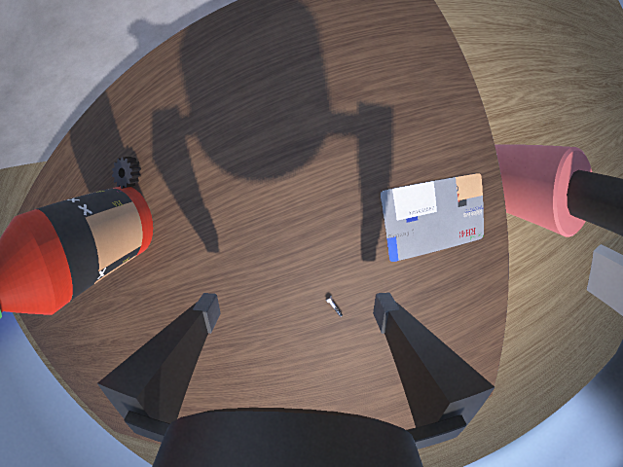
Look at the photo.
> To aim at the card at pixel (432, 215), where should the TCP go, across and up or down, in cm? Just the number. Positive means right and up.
(9.9, 5.2)
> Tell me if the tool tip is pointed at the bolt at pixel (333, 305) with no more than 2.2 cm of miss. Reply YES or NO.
NO
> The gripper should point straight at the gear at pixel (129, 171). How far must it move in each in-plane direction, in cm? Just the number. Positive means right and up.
(-12.9, 9.0)
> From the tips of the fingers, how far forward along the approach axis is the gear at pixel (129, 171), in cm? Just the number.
3.0
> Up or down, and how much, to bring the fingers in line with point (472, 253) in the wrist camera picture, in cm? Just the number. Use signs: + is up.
2.1
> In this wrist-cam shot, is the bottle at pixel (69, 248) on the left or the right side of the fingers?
left
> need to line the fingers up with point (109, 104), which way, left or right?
left
